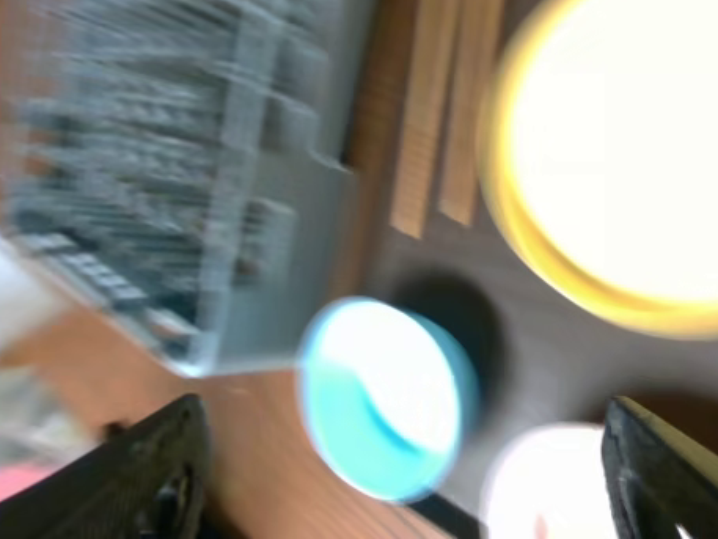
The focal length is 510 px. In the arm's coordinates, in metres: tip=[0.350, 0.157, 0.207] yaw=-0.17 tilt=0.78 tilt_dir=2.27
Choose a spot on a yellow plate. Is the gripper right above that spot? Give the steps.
Yellow plate: pixel (671, 318)
Spot straight below the gripper: (648, 336)
Gap right in the picture ≈ 0.013 m
Gap up in the picture ≈ 0.011 m
Picture right, in the arm's axes = (cos(yaw), sin(yaw)) = (cos(-0.17), sin(-0.17)) = (0.986, -0.169)
Picture up, in the arm's axes = (-sin(yaw), cos(yaw)) = (0.169, 0.986)
Move = gap right * picture right + gap up * picture up = 0.013 * (0.986, -0.169) + 0.011 * (0.169, 0.986) = (0.015, 0.009) m
Target = tip + move = (0.350, 0.157) + (0.015, 0.009) = (0.365, 0.166) m
Distance to move = sqrt(0.015^2 + 0.009^2) = 0.017 m
Lined up (within 0.02 m)? 0.017 < 0.02, so yes
